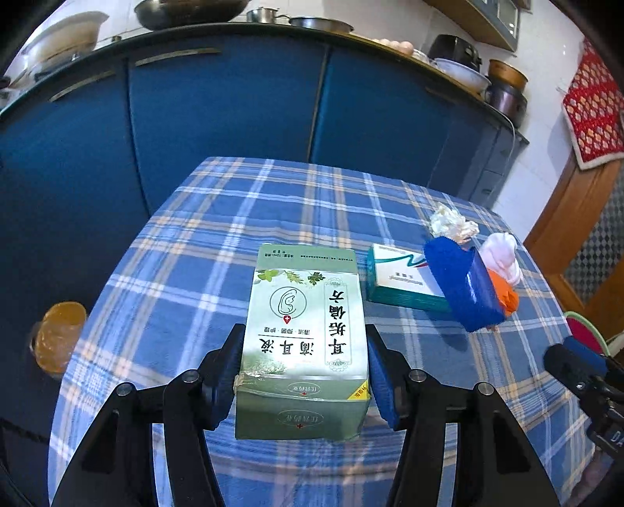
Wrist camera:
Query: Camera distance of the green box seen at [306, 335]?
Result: 4.1 inches
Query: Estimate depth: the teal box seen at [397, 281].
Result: 6.9 inches
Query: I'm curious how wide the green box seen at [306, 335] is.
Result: 2.2 inches
